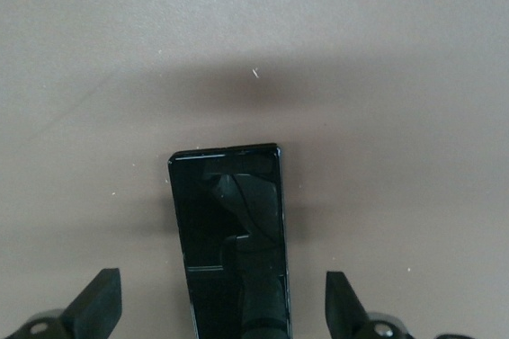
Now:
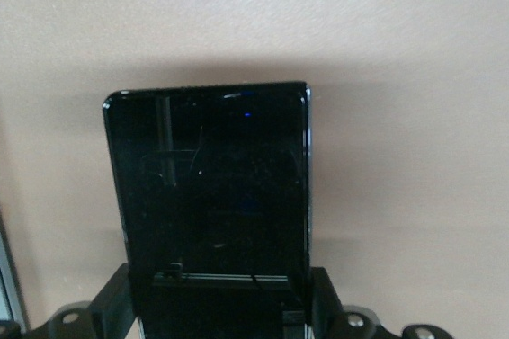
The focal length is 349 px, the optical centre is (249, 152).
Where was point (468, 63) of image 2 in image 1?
out of view
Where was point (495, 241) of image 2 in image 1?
[52, 270]
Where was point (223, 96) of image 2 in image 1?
moved
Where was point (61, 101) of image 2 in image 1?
out of view
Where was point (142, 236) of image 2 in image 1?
moved
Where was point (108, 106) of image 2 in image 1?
moved
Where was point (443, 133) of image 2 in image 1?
out of view
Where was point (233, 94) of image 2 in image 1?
moved
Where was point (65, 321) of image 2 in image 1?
on the gripper
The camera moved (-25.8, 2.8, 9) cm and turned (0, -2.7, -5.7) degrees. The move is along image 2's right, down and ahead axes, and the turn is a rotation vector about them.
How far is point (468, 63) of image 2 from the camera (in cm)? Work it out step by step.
In image 1: out of view, so can't triangulate
Estimated depth ≈ 14.4 cm
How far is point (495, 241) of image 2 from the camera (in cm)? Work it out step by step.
In image 1: (52, 270)
Lens distortion: small
With the camera's turn undone = (52, 270) rotated by (0, 2.7, 5.7) degrees = (63, 248)
Parallax in x = 63 − 495 = -432 px
Pixels from centre = 63 − 249 = -186 px
Depth = (focal length × move right − pixels from centre × move ahead) / parallax = (349 × (-25.8) − (-186) × 9) / (-432) = (-9004.2 − (-1674)) / (-432) = -7330.2 / (-432) = 17.0 cm
